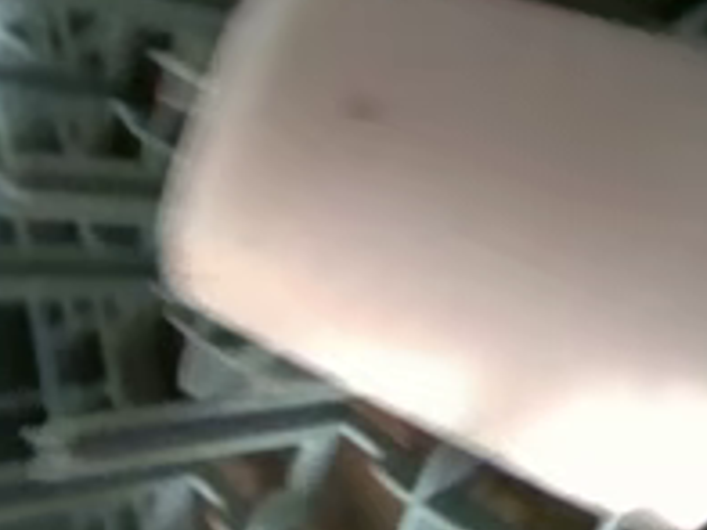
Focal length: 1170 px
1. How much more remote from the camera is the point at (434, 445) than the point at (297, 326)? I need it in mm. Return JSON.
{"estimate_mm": 123}
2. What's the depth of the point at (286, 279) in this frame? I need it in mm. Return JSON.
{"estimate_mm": 141}
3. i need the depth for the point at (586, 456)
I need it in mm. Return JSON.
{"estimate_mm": 143}
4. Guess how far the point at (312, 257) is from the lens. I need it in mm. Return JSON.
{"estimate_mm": 139}
